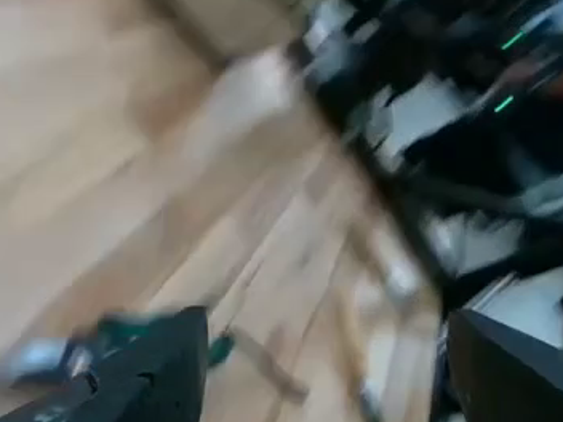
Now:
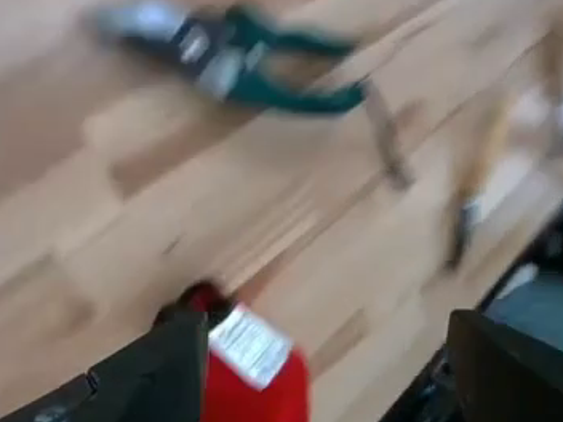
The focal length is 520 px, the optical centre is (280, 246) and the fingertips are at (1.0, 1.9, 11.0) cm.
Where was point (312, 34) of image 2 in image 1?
[171, 312]
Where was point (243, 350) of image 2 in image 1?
out of view
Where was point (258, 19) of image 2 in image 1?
[125, 320]
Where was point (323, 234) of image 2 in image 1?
out of view
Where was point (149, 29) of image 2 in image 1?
[38, 364]
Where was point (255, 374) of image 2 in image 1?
out of view
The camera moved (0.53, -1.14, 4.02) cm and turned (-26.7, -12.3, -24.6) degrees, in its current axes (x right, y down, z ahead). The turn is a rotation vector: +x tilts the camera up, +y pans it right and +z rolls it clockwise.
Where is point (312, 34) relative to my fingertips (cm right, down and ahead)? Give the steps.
In image 1: (171, 312)
Lens distortion: small
Corrected for the turn = (171, 312) rotated by (26.7, 12.3, 24.6) degrees = (315, 40)
Parallax in y = 40 - 34 = 6 px, too small to triangulate
Estimated depth ≈ 29.8 cm
Right of the camera = (x - centre x) · depth / focal length = (312 - 280) · 29.8 / 520 = 1.8 cm
Down from the camera = (y - centre y) · depth / focal length = (34 - 246) · 29.8 / 520 = -12.1 cm
Offset = (right, down, depth) - fingertips = (1.8, -12.1, 29.8) - (1.0, 1.9, 11.0) = (0.8, -14.0, 18.8) cm
Between the fingers? no
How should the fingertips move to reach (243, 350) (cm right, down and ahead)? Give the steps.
In image 1: out of view, so can't triangulate
Estimated depth ≈ 27.7 cm
Right of the camera = (x - centre x) · depth / focal length = (243 - 280) · 27.7 / 520 = -2.0 cm
Down from the camera = (y - centre y) · depth / focal length = (350 - 246) · 27.7 / 520 = 5.5 cm
Offset = (right, down, depth) - fingertips = (-2.0, 5.5, 27.7) - (1.0, 1.9, 11.0) = (-3.0, 3.6, 16.7) cm
Between the fingers? no
